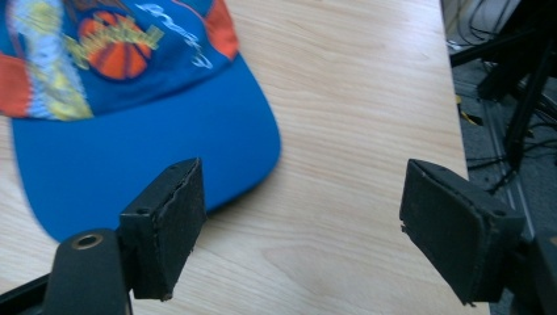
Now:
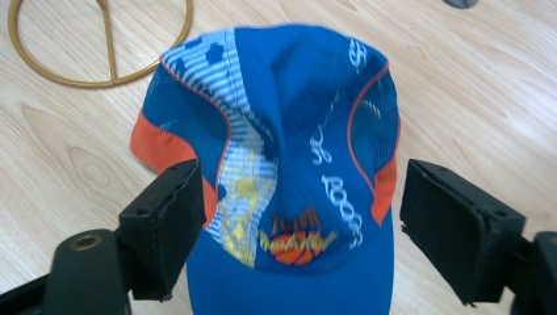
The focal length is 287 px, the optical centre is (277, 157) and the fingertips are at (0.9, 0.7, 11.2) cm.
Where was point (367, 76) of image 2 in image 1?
out of view
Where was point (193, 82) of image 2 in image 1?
out of view
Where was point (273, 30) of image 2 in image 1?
out of view
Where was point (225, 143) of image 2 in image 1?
out of view
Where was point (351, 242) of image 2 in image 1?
[193, 59]
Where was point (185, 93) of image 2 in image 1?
out of view
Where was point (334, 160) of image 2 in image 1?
out of view
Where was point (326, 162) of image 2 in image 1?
out of view
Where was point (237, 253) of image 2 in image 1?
[68, 111]
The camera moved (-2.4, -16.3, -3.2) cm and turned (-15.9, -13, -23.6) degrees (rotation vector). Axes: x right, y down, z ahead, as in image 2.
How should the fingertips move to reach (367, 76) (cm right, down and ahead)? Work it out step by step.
Same point in image 1: out of view, so can't triangulate
Depth ~ 16.5 cm
Right of the camera = (x - centre x) * depth / focal length = (367 - 277) * 16.5 / 287 = 5.2 cm
Down from the camera = (y - centre y) * depth / focal length = (76 - 157) * 16.5 / 287 = -4.7 cm
Offset = (right, down, depth) - fingertips = (5.2, -4.7, 16.5) - (0.9, 0.7, 11.2) = (4.3, -5.4, 5.3) cm
Would closing now pinch that exact spot? no
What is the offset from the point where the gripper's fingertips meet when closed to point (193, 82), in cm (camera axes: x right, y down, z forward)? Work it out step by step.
Same point in image 1: out of view, so can't triangulate
Depth ~ 15.0 cm
Right of the camera = (x - centre x) * depth / focal length = (193 - 277) * 15.0 / 287 = -4.4 cm
Down from the camera = (y - centre y) * depth / focal length = (82 - 157) * 15.0 / 287 = -3.9 cm
Offset = (right, down, depth) - fingertips = (-4.4, -3.9, 15.0) - (0.9, 0.7, 11.2) = (-5.3, -4.6, 3.8) cm
Would closing now pinch that exact spot? no
